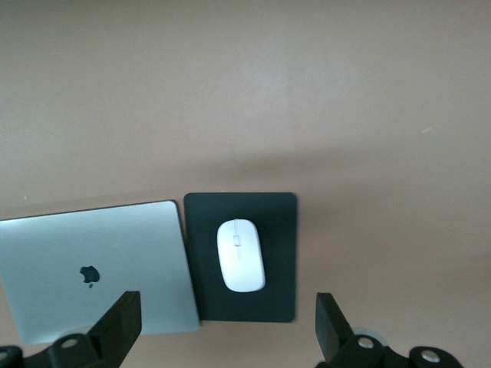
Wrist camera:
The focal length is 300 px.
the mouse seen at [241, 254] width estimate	6.0 cm.
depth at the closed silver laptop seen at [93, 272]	44.6 cm.
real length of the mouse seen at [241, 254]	10.9 cm.
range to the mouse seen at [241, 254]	41.4 cm.
